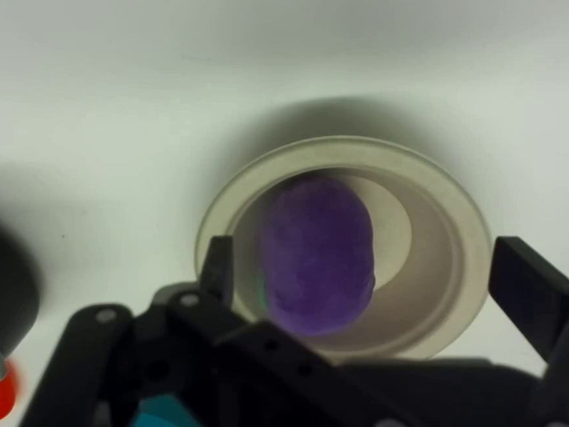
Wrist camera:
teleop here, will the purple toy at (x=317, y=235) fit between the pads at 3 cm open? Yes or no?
no
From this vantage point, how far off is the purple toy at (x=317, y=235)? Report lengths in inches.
8.8 in from the camera.
